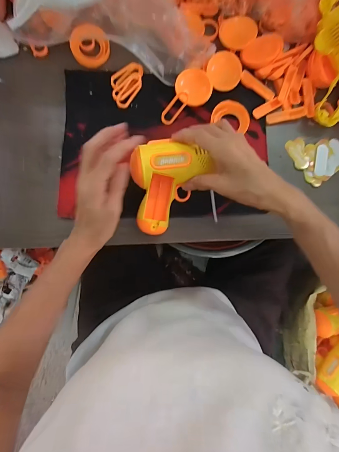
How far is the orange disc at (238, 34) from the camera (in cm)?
37.9
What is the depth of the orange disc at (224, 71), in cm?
37.5
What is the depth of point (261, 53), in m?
0.37
